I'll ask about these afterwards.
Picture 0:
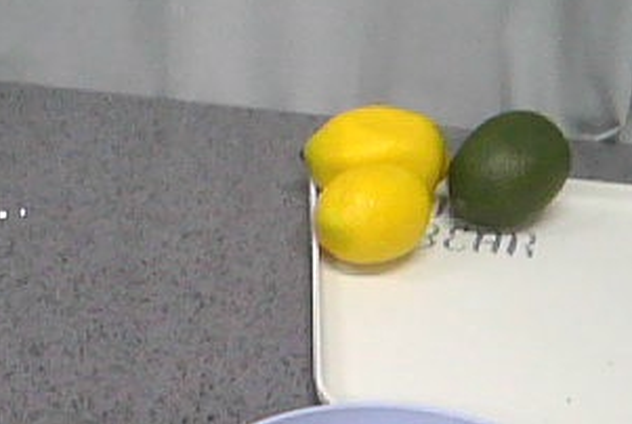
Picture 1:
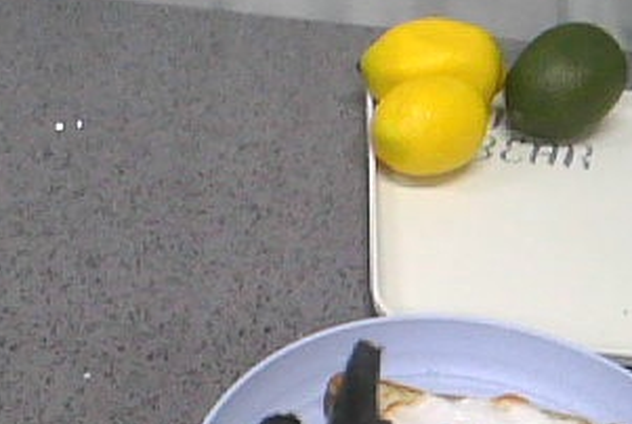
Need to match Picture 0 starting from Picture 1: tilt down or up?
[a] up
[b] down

a

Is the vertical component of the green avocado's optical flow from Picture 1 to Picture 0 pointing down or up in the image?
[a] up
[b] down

b

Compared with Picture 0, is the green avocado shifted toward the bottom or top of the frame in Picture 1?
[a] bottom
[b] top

b

